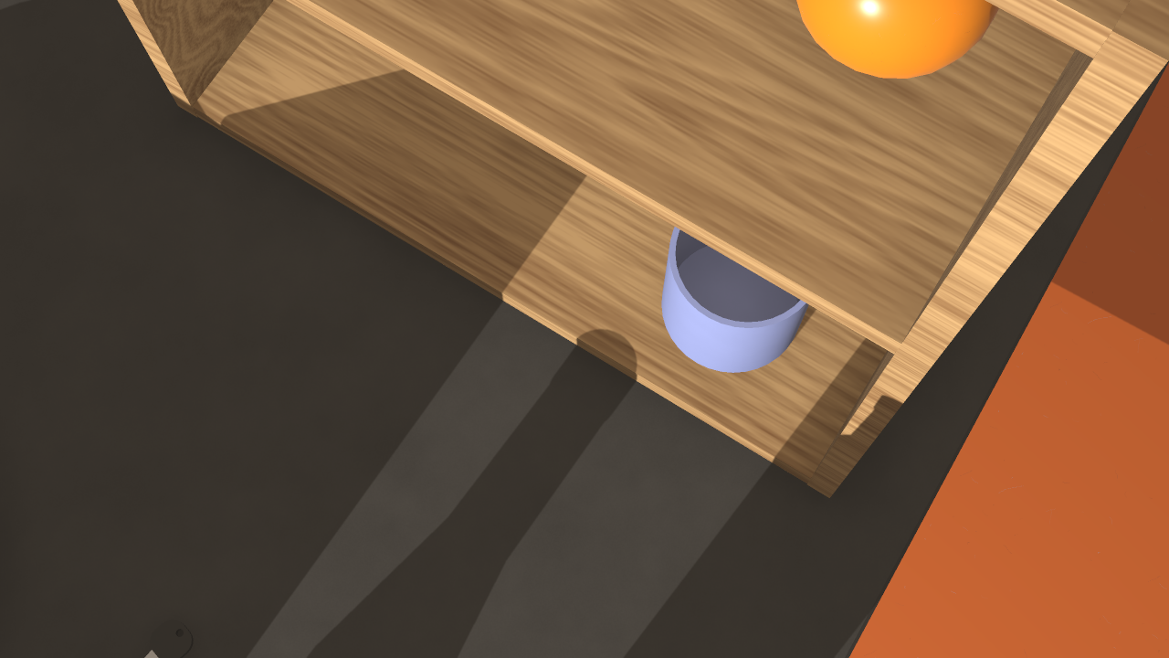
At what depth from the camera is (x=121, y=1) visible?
0.777 metres

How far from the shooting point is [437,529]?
826 mm

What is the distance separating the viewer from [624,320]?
2.771ft

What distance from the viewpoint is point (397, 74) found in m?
0.887

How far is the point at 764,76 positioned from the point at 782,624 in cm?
31.8

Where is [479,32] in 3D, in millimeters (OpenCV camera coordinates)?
(-41, -116, 623)

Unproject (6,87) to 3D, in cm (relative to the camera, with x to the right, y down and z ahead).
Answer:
(-32.8, -13.7, 90.0)

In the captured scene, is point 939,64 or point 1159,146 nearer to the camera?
point 939,64

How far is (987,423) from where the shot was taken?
5.831 ft

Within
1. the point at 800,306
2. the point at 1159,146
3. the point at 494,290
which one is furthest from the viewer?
the point at 1159,146

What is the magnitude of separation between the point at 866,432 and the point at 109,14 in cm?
50.6

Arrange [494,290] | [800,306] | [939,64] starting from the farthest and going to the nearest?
[494,290], [800,306], [939,64]

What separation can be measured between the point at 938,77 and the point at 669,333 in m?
0.261

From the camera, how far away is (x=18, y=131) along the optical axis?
2.925 ft

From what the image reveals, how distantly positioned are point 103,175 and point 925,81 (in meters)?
0.482

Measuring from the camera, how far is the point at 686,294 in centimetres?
76.5

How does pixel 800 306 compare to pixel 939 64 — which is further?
pixel 800 306

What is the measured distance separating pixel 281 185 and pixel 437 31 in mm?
284

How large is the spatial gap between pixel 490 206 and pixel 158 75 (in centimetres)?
21.0

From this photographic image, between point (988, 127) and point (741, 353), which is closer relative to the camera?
point (988, 127)

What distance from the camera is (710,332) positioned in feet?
2.560

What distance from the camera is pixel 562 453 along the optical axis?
0.837 m

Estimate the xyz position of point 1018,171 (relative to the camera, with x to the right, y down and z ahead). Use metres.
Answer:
(0.117, -0.042, 0.427)
